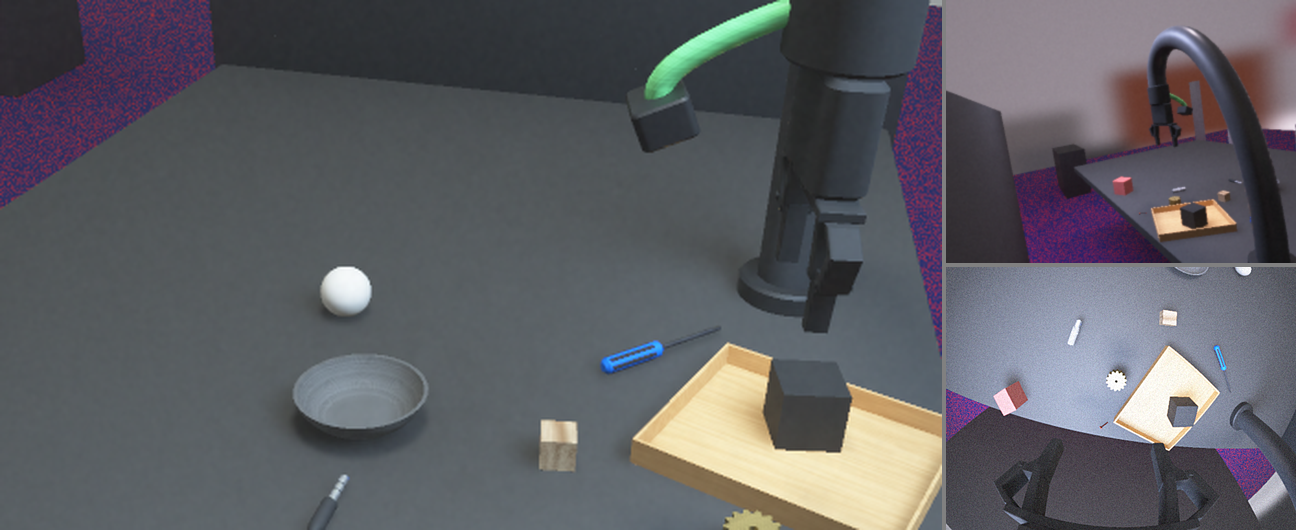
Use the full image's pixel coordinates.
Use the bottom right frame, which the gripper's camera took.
The gear at x=1116, y=376 sits twenty-seven centimetres from the camera.
Relative to the camera, the battery at x=1074, y=332 sits at a depth of twenty-four centimetres.
From the lens, the tray at x=1157, y=396 is about thirty-one centimetres away.
